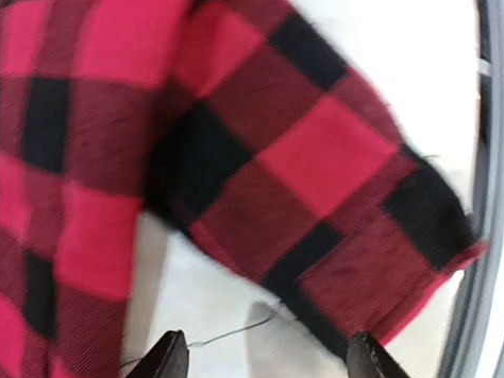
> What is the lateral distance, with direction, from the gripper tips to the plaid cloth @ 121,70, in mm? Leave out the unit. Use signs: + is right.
-56
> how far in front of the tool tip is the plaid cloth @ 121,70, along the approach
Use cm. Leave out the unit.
6.8
